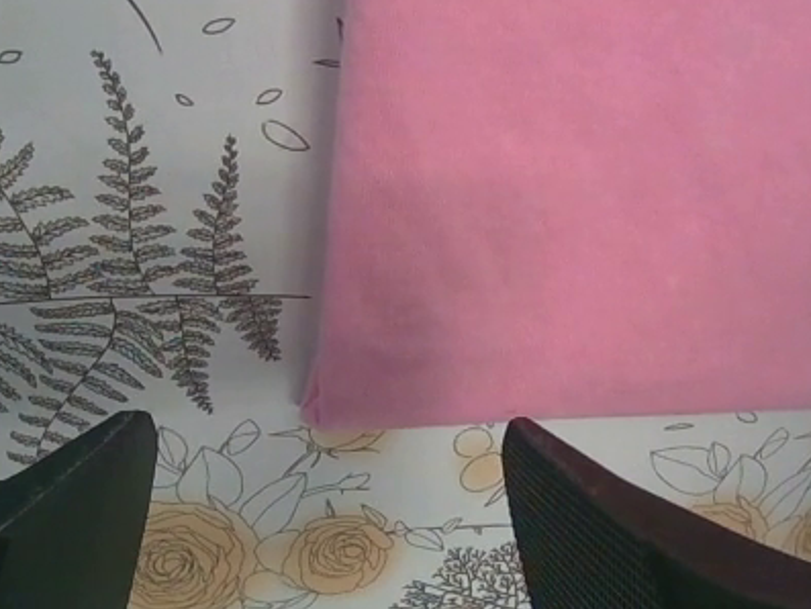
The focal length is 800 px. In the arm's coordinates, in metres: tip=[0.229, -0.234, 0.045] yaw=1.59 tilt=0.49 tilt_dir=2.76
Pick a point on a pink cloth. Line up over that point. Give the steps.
Pink cloth: pixel (669, 127)
Where the gripper would land: (301, 379)
Gap right in the image ≈ 0.070 m
Gap up in the image ≈ 0.052 m
Image right, in the arm's axes = (cos(yaw), sin(yaw)) = (cos(1.59), sin(1.59)) = (-0.019, 1.000)
Image up, in the arm's axes = (-sin(yaw), cos(yaw)) = (-1.000, -0.019)
Move = gap right × image right + gap up × image up = 0.070 × (-0.019, 1.000) + 0.052 × (-1.000, -0.019) = (-0.053, 0.069) m
Goal = tip + move = (0.229, -0.234) + (-0.053, 0.069) = (0.176, -0.165) m
Distance to move = √((-0.053)² + 0.069²) = 0.087 m
Lined up already (within 0.02 m)? 0.087 ≥ 0.02, so no
